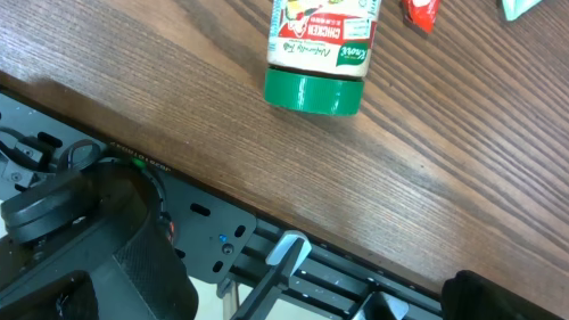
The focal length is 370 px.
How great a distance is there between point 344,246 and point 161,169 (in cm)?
17.9

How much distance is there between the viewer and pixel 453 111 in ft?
1.04

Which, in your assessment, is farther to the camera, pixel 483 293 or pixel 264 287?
pixel 264 287

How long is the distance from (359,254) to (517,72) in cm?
20.9

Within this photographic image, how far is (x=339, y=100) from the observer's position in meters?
0.23

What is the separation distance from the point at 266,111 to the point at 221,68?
0.05 metres

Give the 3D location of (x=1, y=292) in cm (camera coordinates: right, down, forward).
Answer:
(-9.8, 4.6, 12.4)

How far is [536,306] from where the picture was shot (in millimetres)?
72

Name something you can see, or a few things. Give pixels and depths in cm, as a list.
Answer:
- green-lidded jar (320, 39): 21.3 cm

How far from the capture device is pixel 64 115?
257mm

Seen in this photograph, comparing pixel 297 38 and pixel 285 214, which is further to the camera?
pixel 285 214

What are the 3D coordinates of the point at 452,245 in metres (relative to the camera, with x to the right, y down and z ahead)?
(0.163, 0.083, 0.361)

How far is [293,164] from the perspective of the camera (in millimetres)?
305

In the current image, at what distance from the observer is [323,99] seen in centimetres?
22.8

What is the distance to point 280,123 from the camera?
292 millimetres

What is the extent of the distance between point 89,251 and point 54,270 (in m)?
0.01

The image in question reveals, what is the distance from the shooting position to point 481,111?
32.2 centimetres

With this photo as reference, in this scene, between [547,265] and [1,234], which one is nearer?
[1,234]
